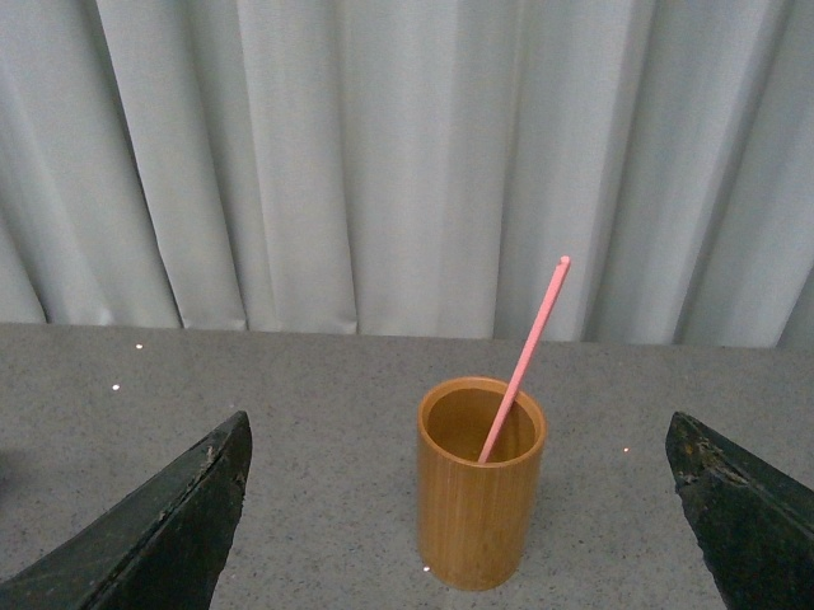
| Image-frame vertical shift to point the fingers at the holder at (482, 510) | down |
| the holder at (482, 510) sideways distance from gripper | 0.038 metres to the right |
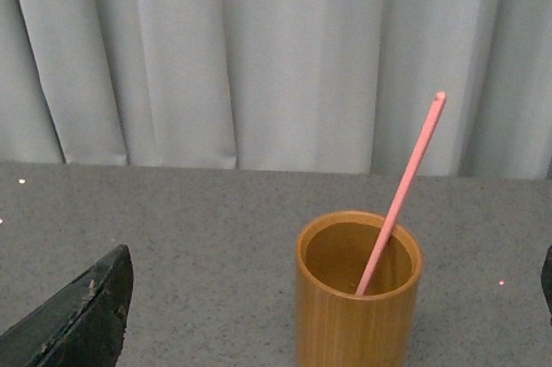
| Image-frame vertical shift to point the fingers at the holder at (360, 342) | down |
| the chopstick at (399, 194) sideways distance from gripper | 0.066 metres to the right |
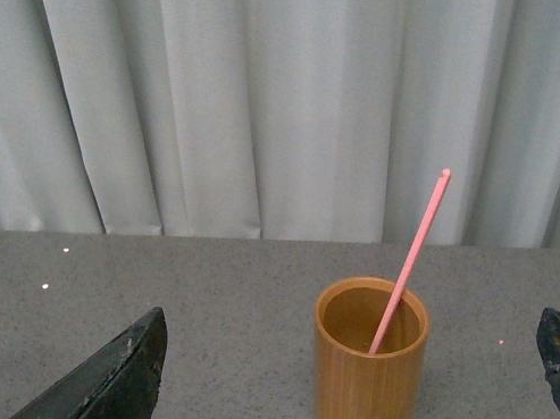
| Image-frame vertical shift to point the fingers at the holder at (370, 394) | down |
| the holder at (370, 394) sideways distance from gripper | 0.036 metres to the right |
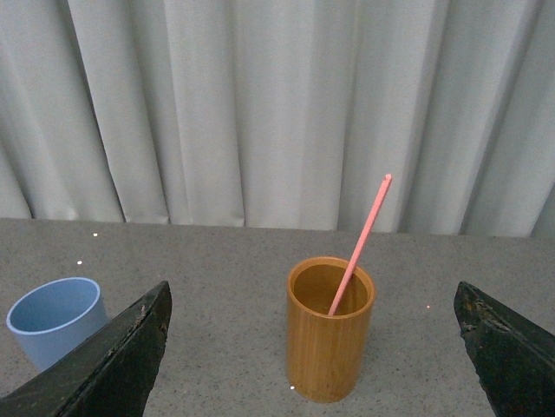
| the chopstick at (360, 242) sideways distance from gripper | 0.070 metres to the right |
